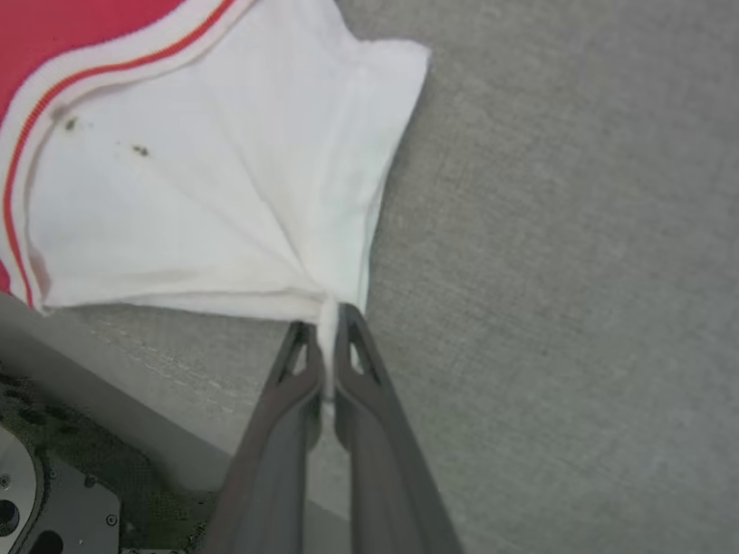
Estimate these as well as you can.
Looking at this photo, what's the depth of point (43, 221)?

The camera is 13.4 centimeters from point (43, 221).

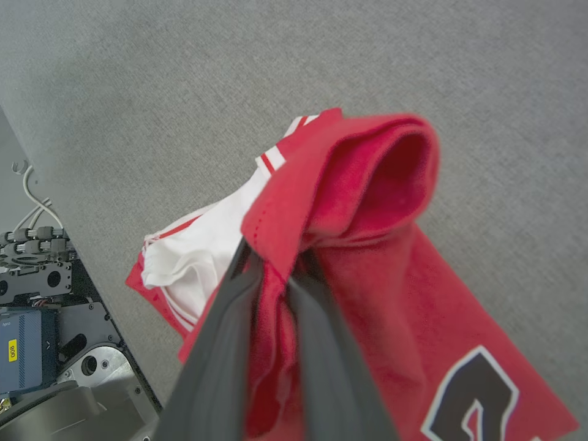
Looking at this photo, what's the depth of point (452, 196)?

The camera is 18.7 centimeters from point (452, 196).

